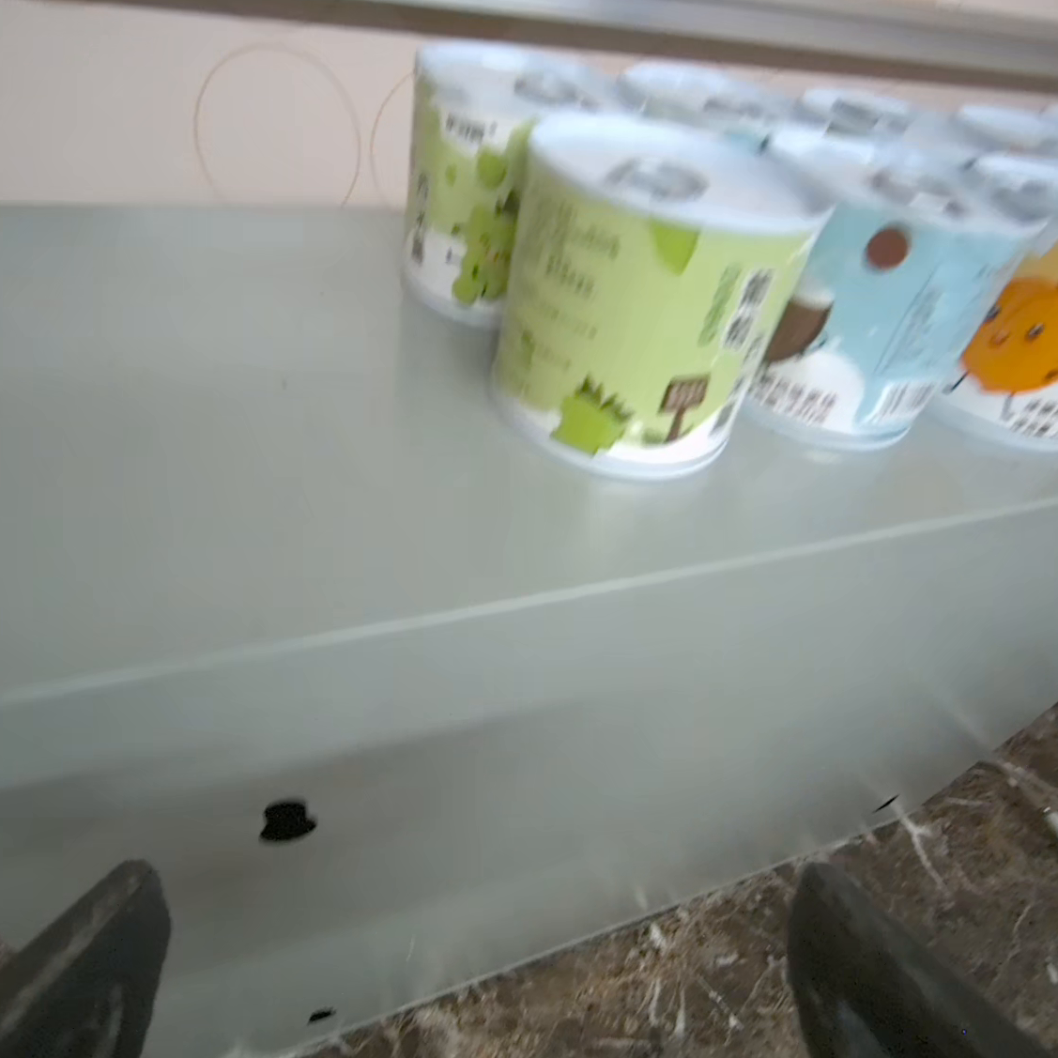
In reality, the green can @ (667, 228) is 65 millimeters wide.
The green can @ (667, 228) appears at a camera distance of 132 millimeters.
